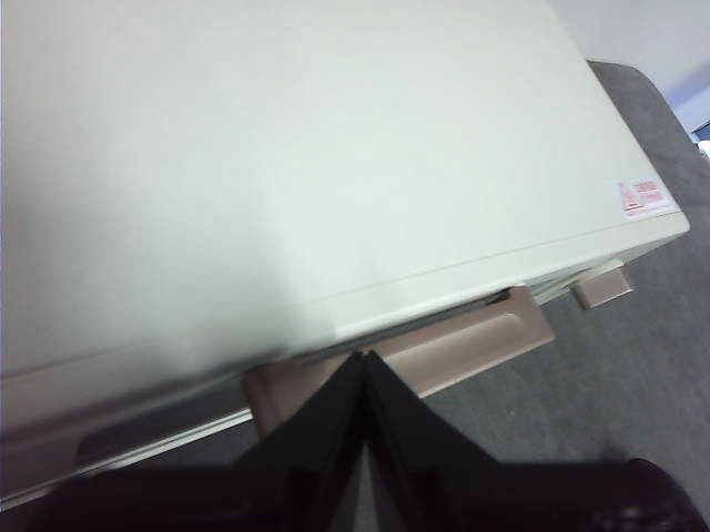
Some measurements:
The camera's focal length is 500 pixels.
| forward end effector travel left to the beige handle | 5.6 centimeters. |
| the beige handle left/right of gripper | Right. |
